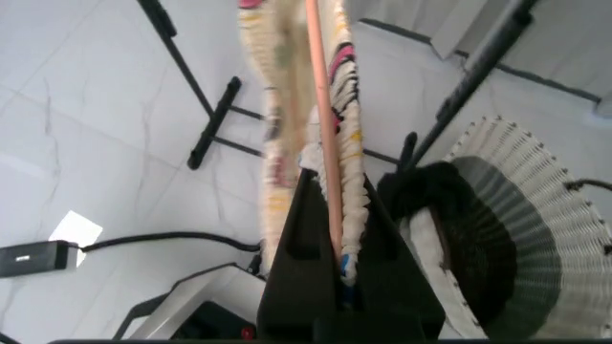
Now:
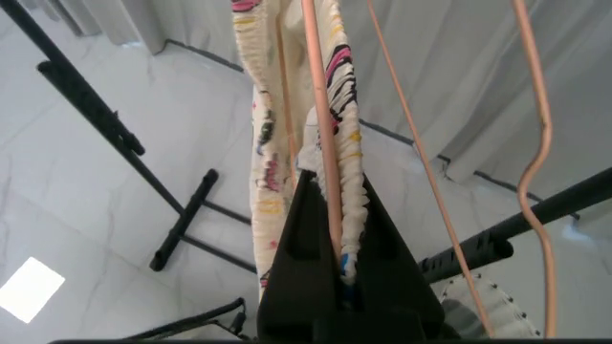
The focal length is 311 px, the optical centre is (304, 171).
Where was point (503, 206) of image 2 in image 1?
[524, 97]
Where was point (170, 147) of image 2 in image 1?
[193, 61]
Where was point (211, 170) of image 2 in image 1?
[235, 78]
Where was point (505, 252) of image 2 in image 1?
[527, 22]
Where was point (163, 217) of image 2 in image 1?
[193, 123]
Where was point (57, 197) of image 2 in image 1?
[94, 112]
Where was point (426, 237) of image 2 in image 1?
[446, 128]
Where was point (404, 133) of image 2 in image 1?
[420, 31]
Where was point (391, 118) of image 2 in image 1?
[409, 14]
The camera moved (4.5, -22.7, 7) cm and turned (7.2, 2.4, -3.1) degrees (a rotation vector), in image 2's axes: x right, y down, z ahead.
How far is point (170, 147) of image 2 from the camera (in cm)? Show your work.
Match in image 1: (193, 61)
Lens distortion: small
Corrected for the turn = (193, 61) rotated by (-7.2, -2.4, 3.1) degrees = (187, 96)
Parallax in y = 96 - 147 = -51 px
Pixels from centre = 96 - 171 = -75 px
Depth = (focal length · move down - pixels from centre · move ahead) / parallax = (311 · (-22.7) - (-75) · 7) / (-51) = (-7059.7 - (-525)) / (-51) = -6534.7 / (-51) = 128.1 cm
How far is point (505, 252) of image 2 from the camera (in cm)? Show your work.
Match in image 1: (527, 22)
Lens distortion: small
Corrected for the turn = (527, 22) rotated by (-7.2, -2.4, 3.1) degrees = (504, 82)
Parallax in y = 82 - 252 = -170 px
Pixels from centre = 82 - 171 = -89 px
Depth = (focal length · move down - pixels from centre · move ahead) / parallax = (311 · (-22.7) - (-89) · 7) / (-170) = (-7059.7 - (-623)) / (-170) = -6436.7 / (-170) = 37.9 cm
